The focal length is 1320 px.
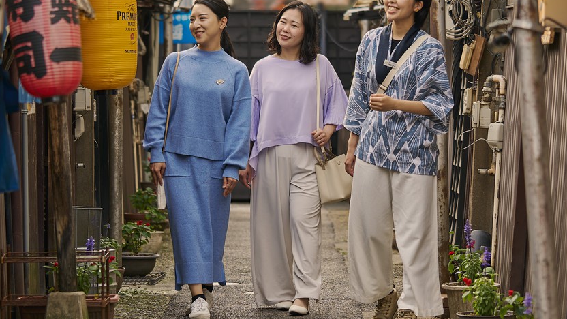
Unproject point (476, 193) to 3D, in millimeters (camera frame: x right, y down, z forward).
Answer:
(1899, 332, 12954)

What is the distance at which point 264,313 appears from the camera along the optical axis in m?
11.7

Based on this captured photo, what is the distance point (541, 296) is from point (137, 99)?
539 inches

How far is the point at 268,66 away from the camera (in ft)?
39.0

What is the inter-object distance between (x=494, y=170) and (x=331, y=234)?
8453 millimetres

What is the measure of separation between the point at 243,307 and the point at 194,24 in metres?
2.64

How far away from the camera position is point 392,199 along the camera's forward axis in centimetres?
1044

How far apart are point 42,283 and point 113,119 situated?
5.09 m

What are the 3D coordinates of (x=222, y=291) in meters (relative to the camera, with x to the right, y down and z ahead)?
(-0.60, 1.31, 13.26)

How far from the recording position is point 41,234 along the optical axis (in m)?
11.2

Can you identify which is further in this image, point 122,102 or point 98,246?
point 122,102

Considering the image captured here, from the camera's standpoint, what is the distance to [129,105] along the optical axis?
18.9 m

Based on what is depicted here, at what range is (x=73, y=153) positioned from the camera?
1341 centimetres

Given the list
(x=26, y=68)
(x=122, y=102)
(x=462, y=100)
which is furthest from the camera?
(x=122, y=102)

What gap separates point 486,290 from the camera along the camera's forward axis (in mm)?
9291

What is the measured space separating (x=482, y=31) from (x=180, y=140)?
10.3 feet

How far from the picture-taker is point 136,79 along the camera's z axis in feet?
63.6

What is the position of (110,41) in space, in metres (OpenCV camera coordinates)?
(-1.24, -0.84, 9.43)

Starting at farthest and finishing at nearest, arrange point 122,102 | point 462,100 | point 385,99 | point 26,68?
point 122,102 > point 462,100 > point 385,99 > point 26,68

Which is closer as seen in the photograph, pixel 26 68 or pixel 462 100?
pixel 26 68

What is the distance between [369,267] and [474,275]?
833 mm

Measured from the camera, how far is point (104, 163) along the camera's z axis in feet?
53.0
